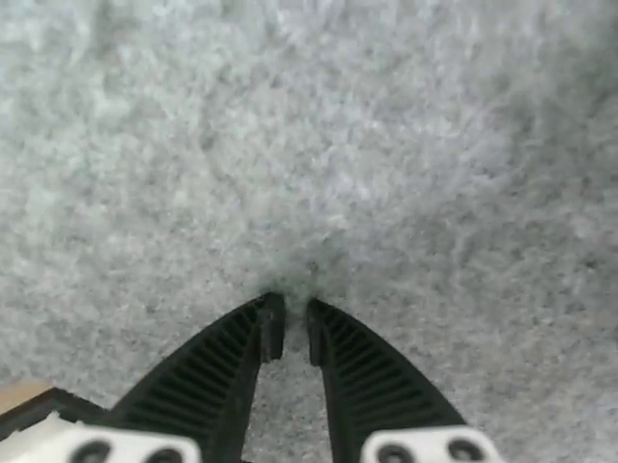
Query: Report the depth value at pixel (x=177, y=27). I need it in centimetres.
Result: 8.5 centimetres
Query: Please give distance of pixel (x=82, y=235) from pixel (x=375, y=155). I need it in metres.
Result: 0.072 metres
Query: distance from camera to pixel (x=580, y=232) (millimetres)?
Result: 104 millimetres
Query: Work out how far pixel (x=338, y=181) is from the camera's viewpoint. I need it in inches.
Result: 3.9 inches
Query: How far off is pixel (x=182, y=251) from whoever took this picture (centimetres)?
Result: 10.6 centimetres
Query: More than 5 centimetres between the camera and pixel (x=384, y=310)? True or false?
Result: True
